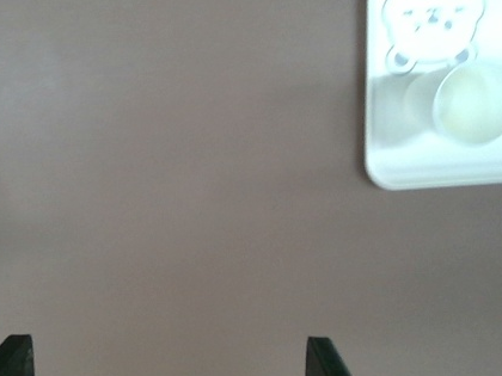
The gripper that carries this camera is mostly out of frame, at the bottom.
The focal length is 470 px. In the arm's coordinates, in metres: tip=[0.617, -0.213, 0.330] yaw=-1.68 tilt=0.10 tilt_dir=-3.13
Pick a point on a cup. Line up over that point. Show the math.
Cup: at (470, 100)
Where the gripper would land: (185, 187)
Error right in the picture ≈ 0.283 m
Error up in the picture ≈ 0.084 m
Picture right, in the arm's axes = (cos(yaw), sin(yaw)) = (cos(-1.68), sin(-1.68)) = (-0.109, -0.994)
Picture up, in the arm's axes = (-sin(yaw), cos(yaw)) = (0.994, -0.109)
Move = error right * picture right + error up * picture up = 0.283 * (-0.109, -0.994) + 0.084 * (0.994, -0.109) = (0.053, -0.290) m
New position = tip + move = (0.617, -0.213) + (0.053, -0.290) = (0.670, -0.503) m
Length of the move = sqrt(0.053^2 + (-0.290)^2) = 0.295 m
Lined up to begin with (within 0.02 m)? 0.295 >= 0.02, so no
